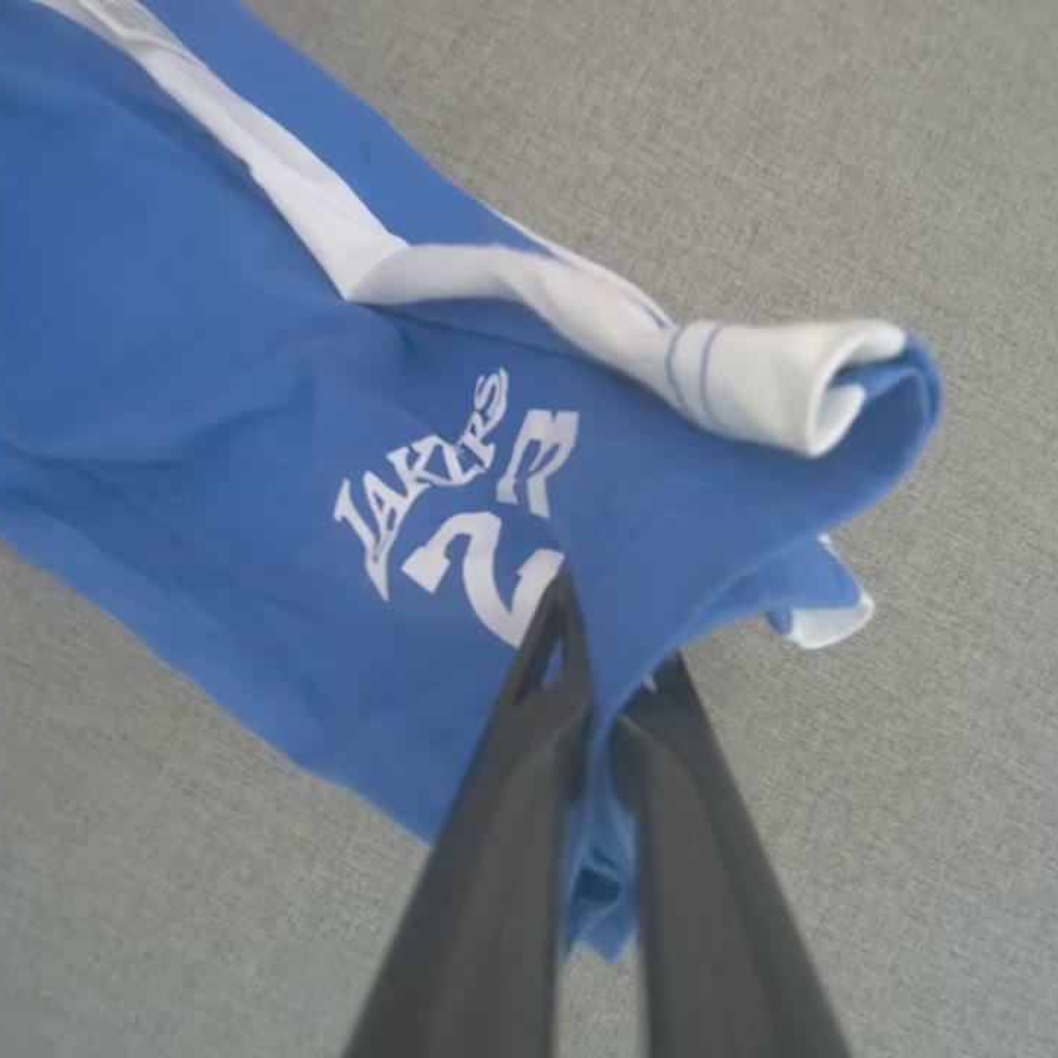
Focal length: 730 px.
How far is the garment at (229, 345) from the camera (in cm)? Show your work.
Real size ≈ 14.9 cm
Endpoints: (101, 605), (352, 97)
Size in the image = sqrt((352 - 101)^2 + (605 - 97)^2) = 567 px
Distance = focal length * real size / size in the image = 730 * 14.9 / 567 = 19.2 cm
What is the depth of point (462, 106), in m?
0.210
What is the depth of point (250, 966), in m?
0.184
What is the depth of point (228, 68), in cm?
19.2
